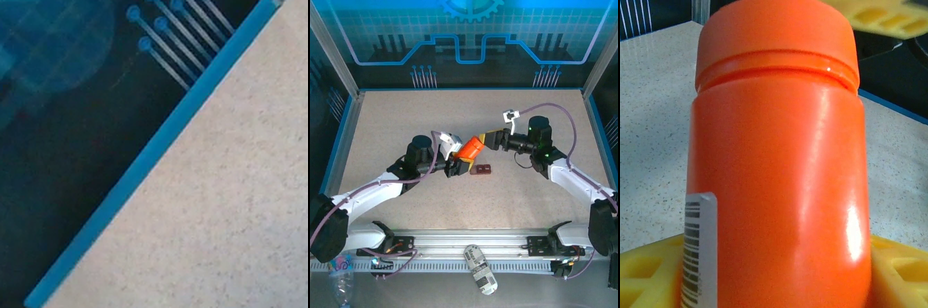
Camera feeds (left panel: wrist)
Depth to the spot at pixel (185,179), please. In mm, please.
Approximately 645 millimeters.
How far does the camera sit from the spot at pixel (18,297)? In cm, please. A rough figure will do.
76 centimeters from the camera.
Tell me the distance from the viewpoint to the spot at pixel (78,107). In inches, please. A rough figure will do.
Somewhere near 30 inches.
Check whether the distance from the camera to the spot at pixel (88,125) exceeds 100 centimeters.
no
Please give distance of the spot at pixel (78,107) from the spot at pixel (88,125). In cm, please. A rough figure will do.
I'd say 3 centimeters.
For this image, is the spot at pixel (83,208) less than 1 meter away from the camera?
yes
